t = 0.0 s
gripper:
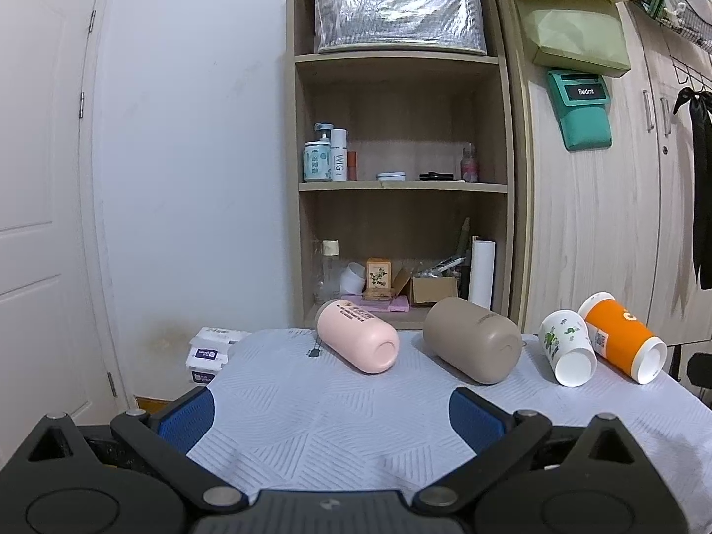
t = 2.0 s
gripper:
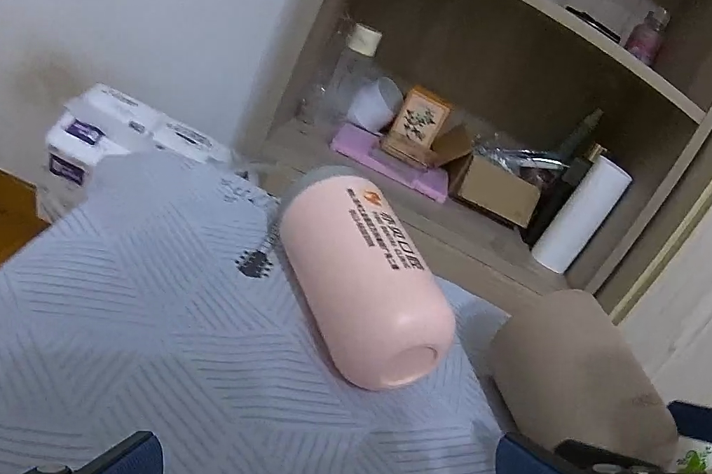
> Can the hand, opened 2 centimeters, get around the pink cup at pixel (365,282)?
no
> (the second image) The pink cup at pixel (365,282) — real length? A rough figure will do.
12 centimeters
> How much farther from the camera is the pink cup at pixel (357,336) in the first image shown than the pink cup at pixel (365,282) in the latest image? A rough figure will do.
17 centimeters
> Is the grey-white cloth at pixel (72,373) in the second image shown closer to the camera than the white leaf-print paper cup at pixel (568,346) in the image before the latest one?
yes
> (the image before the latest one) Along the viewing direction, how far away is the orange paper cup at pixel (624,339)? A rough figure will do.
34 centimeters
